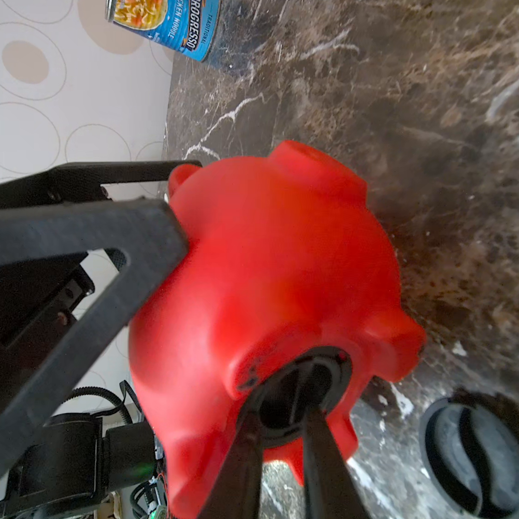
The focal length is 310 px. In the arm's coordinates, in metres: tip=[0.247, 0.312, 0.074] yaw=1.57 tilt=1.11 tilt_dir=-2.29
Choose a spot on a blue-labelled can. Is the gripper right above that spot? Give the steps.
Blue-labelled can: pixel (166, 6)
Going straight down, the gripper lands at: (284, 424)
Error right in the image ≈ -0.231 m
Error up in the image ≈ 0.334 m
Image right, in the arm's axes = (cos(yaw), sin(yaw)) = (cos(1.57), sin(1.57)) = (0.001, 1.000)
Image up, in the arm's axes = (-sin(yaw), cos(yaw)) = (-1.000, 0.001)
Move = error right * image right + error up * image up = -0.231 * (0.001, 1.000) + 0.334 * (-1.000, 0.001) = (-0.334, -0.231) m
Goal = tip + move = (0.247, 0.312) + (-0.334, -0.231) = (-0.087, 0.081) m
Distance to move = sqrt((-0.334)^2 + (-0.231)^2) = 0.406 m
Lined up (within 0.02 m)? 0.406 >= 0.02, so no
